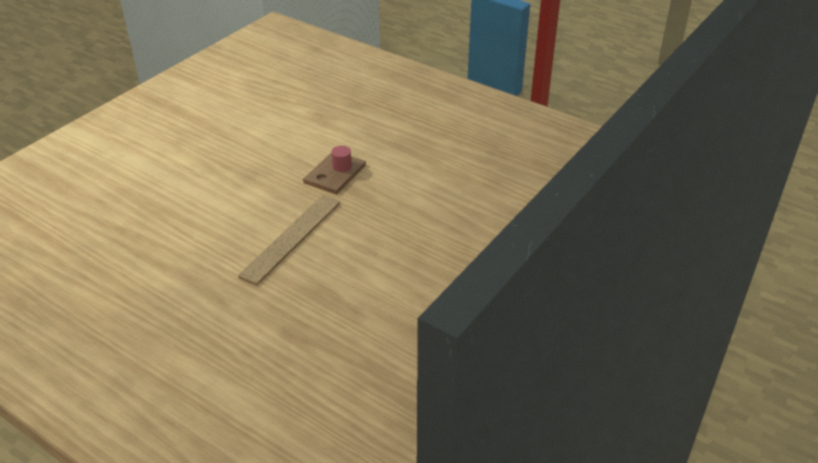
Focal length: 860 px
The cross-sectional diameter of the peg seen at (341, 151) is 2.8 centimetres.
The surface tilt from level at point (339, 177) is 1 degree.
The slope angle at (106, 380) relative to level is 0 degrees.
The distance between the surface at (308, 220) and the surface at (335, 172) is 10.6 centimetres.
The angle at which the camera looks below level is 40 degrees.
